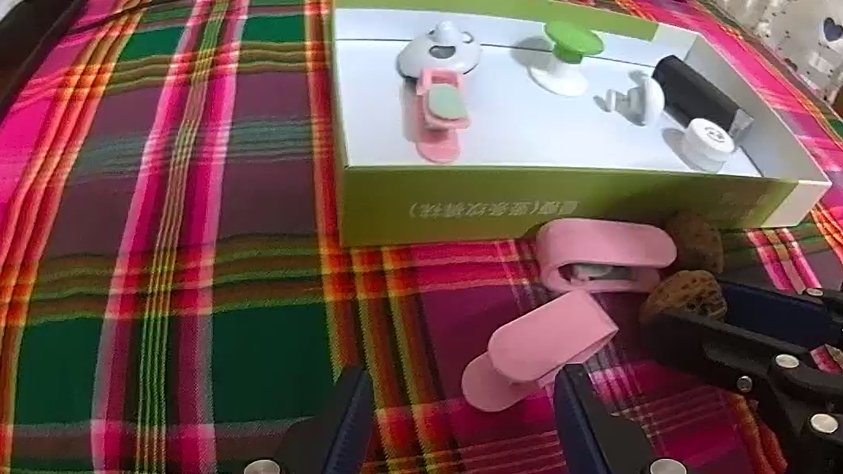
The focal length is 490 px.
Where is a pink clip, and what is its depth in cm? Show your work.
Pixel: (571, 328)
Edge pixels: (463, 393), (600, 307)
Size in pixels = sqrt((600 - 463)^2 + (393 - 307)^2) = 162 px
Physical size ≈ 4.7 cm
Distance = focal length * physical size / size in pixels = 490 * 4.7 / 162 = 14.2 cm
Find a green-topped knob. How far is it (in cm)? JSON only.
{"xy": [575, 42], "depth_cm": 22.8}
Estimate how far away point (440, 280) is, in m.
0.160
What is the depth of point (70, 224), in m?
0.141
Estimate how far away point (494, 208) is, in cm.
15.8
